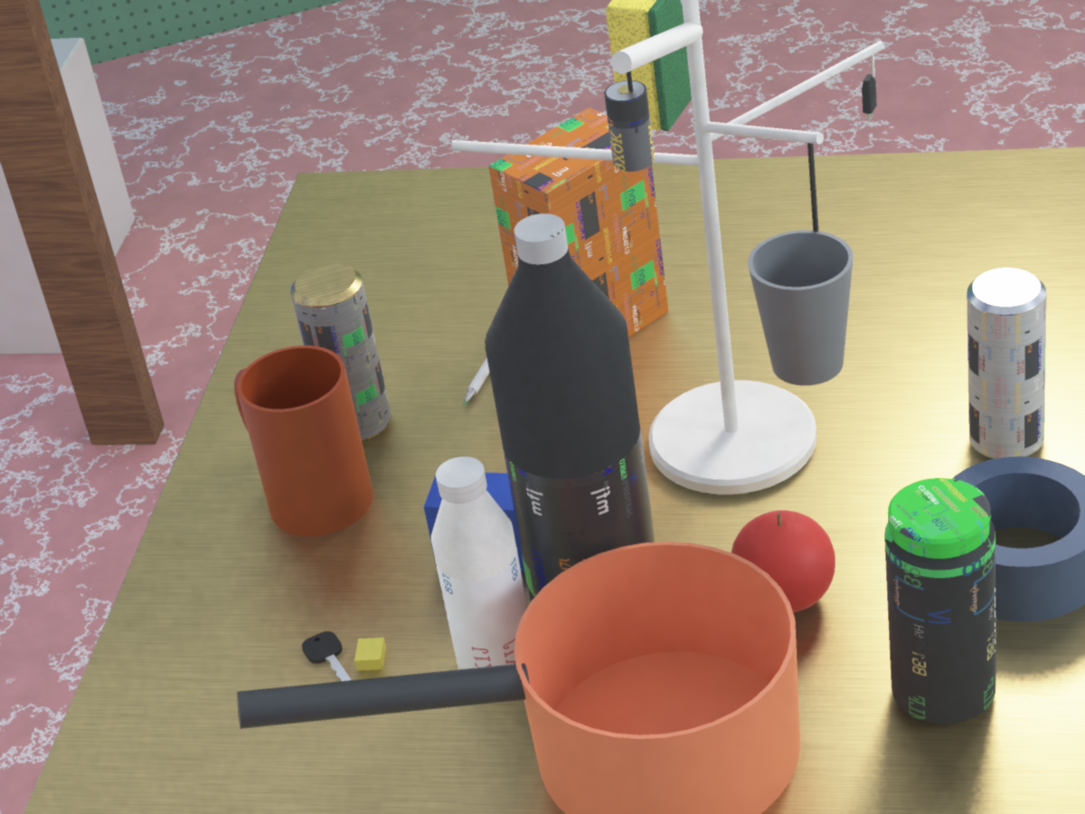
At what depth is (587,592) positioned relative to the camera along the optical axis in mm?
1402

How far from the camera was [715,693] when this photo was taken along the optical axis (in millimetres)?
1411

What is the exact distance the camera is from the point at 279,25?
425.5 cm

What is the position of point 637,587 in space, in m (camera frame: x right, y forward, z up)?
(0.061, 1.413, -0.115)

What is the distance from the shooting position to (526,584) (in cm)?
152.2

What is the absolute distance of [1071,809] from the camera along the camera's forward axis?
1304 mm

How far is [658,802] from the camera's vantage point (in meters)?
1.297

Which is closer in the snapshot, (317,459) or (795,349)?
(795,349)

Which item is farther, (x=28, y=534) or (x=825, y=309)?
(x=28, y=534)

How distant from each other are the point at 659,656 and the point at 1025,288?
35.2 cm

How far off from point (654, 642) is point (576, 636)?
59 millimetres

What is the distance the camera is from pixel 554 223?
1304mm

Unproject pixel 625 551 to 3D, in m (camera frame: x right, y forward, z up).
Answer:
(0.052, 1.395, -0.091)

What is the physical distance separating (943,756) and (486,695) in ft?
0.930

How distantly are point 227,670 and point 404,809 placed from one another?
0.621 ft

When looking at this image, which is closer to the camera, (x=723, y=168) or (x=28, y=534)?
(x=723, y=168)

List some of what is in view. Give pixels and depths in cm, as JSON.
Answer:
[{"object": "can", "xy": [1006, 363], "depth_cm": 150.4}, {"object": "bottle", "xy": [566, 410], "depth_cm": 133.0}]

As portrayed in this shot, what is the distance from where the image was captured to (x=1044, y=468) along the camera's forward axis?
4.842ft
